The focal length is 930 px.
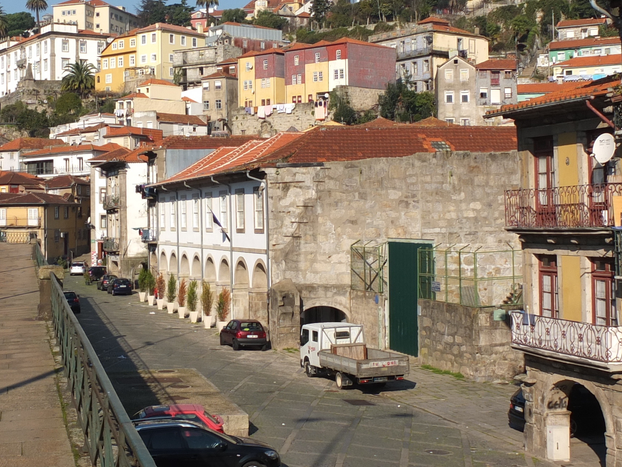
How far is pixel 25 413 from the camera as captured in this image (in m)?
11.7

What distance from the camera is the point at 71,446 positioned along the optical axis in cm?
995

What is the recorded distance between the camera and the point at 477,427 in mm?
28627

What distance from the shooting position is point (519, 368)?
3487cm

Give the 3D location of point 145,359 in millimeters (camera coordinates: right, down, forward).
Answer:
(-6826, 5210, 37970)

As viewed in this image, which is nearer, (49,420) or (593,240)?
(49,420)

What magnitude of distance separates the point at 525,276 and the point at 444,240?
14124 millimetres

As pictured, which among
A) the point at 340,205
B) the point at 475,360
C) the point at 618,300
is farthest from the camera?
the point at 340,205

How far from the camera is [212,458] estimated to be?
19.5 m

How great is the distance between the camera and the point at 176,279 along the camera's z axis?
5498 centimetres

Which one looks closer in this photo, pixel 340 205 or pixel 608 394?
pixel 608 394

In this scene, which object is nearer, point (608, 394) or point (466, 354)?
point (608, 394)

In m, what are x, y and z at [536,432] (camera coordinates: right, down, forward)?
(5.86, 5.30, 26.23)

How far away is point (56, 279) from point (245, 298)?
22.2 metres

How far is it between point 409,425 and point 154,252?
36.5 meters

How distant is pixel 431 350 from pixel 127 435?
1243 inches

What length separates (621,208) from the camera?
2529 centimetres

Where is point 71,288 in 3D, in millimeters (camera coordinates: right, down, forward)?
(-18348, 4289, 69895)

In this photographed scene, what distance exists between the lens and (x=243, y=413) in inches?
915

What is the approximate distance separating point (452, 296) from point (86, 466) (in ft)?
97.1

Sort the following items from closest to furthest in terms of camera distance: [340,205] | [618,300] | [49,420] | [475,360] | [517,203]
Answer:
[49,420], [618,300], [517,203], [475,360], [340,205]

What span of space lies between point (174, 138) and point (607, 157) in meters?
45.2

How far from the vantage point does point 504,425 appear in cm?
2888
